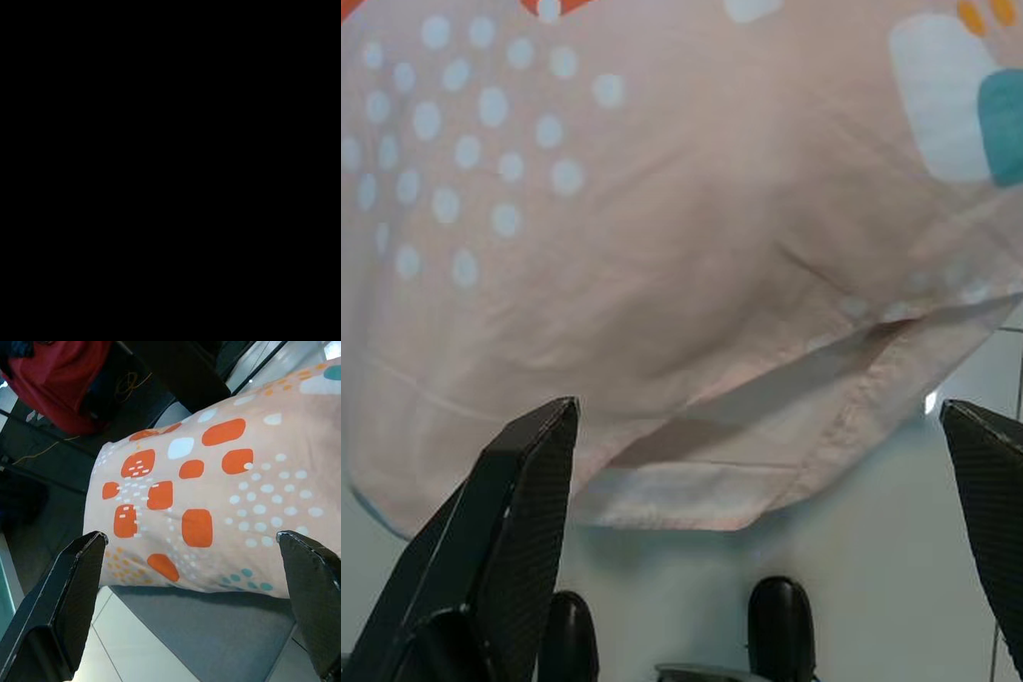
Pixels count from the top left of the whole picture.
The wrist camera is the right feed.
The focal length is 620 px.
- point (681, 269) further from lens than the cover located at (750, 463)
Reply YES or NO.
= NO
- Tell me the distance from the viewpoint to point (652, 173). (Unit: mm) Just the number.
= 264
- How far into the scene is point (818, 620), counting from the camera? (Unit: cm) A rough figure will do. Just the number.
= 71
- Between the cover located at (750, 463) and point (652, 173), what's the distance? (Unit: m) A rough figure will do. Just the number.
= 0.21
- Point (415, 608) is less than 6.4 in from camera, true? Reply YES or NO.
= YES
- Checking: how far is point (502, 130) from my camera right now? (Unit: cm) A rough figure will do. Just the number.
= 27
